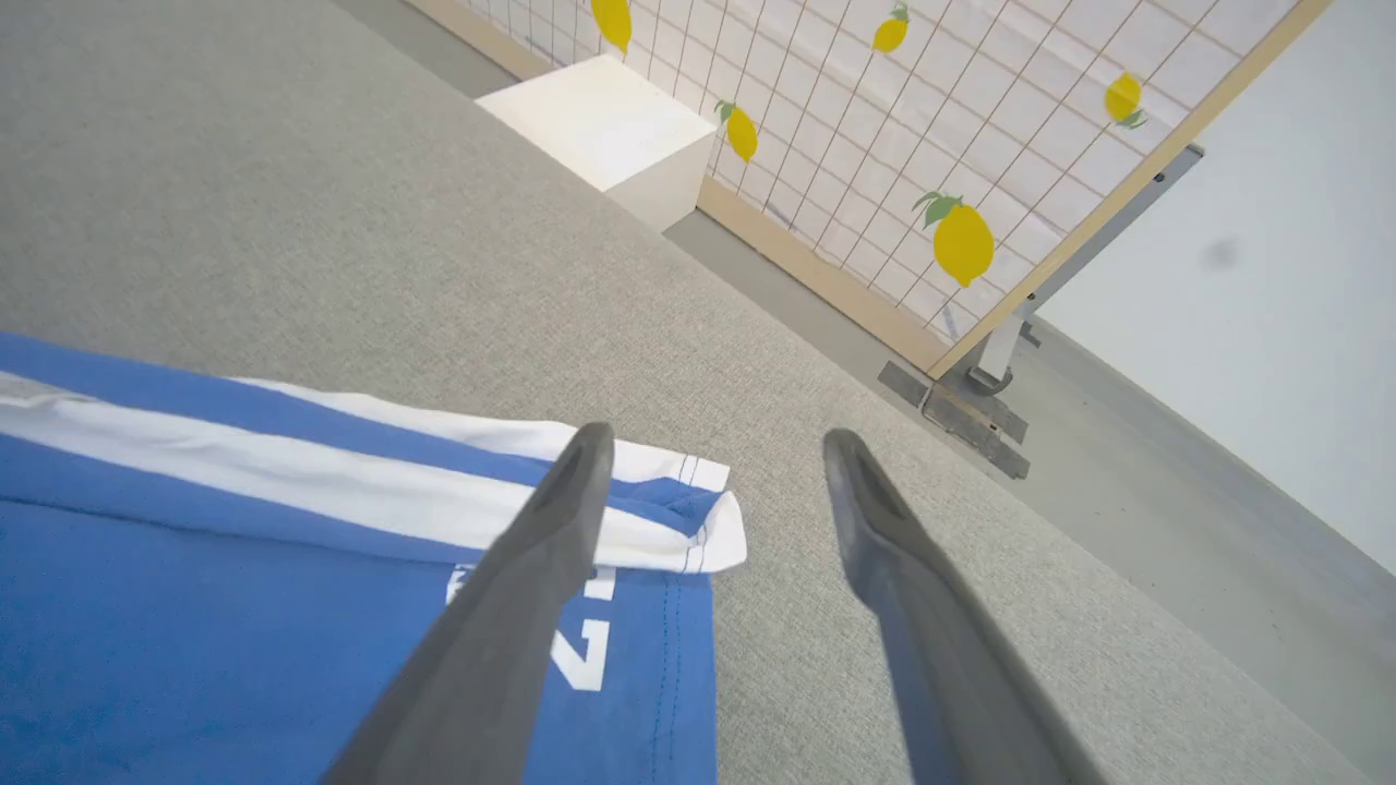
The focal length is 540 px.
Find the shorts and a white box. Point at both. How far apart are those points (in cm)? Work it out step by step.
Shorts: pixel (218, 566), depth ≈ 15.0 cm
White box: pixel (599, 120), depth ≈ 72.4 cm
Gap in the image plane ≈ 41.6 cm
Depth gap = 72.4 − 15.0 = 57.4 cm
Straight-line distance = √(gap in the image plane² + depth gap²) = √(41.6² + 57.4²) = 70.9 cm
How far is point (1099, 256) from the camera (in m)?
0.70
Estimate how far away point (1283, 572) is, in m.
0.78
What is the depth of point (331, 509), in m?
0.16
